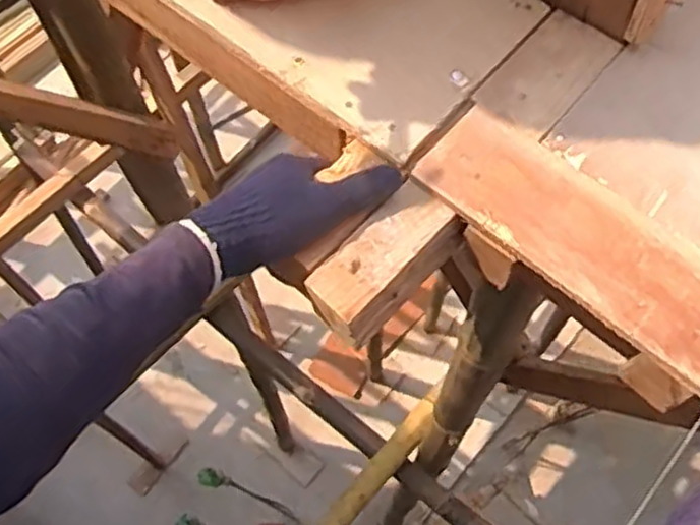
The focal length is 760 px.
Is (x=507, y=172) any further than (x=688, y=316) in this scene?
Yes

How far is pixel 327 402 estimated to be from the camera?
1838 mm

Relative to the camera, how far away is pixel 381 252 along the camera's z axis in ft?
1.802

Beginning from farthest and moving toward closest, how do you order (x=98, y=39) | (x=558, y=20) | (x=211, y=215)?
(x=98, y=39), (x=558, y=20), (x=211, y=215)

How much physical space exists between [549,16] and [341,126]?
203mm

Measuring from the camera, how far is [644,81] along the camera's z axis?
58.9cm

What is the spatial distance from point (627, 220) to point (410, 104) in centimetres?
18.8

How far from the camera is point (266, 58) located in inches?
24.28

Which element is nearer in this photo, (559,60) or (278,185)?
(278,185)

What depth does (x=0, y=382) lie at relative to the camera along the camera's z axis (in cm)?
42.1

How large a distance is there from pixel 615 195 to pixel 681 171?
61 mm

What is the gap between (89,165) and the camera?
85.34 inches

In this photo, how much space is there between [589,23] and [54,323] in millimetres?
466

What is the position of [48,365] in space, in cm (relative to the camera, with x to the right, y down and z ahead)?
(-17.3, 5.9, 44.2)

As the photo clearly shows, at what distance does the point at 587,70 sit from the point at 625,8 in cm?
5.3

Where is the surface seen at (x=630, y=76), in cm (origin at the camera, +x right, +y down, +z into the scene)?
(22.2, -14.7, 59.1)

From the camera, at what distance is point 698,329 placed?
1.657 feet

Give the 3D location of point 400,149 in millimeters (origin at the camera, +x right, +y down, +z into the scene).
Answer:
(38, -86, 571)

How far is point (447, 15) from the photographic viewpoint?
2.066ft

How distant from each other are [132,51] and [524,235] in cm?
93.1

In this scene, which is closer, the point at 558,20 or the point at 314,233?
the point at 314,233

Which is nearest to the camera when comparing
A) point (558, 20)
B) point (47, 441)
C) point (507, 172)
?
point (47, 441)

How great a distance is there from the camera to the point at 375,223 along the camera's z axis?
0.561m
